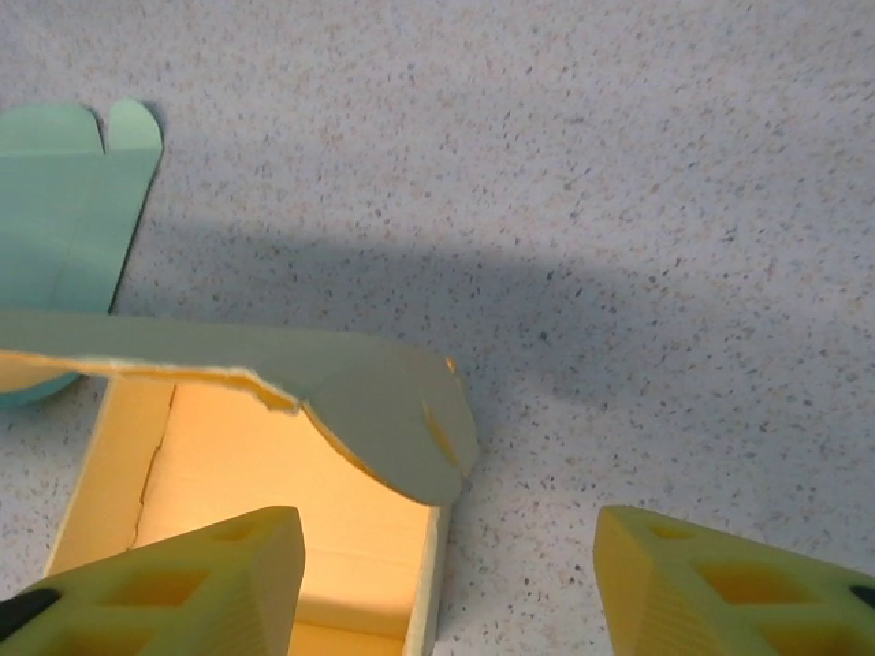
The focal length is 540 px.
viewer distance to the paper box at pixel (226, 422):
10.1 inches
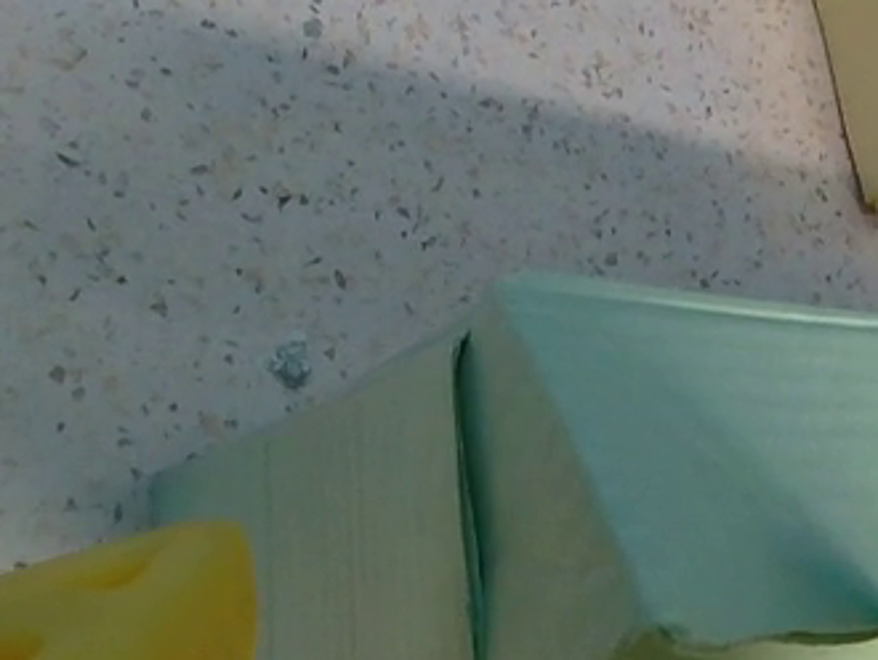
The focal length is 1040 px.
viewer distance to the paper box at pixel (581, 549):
3.5 inches
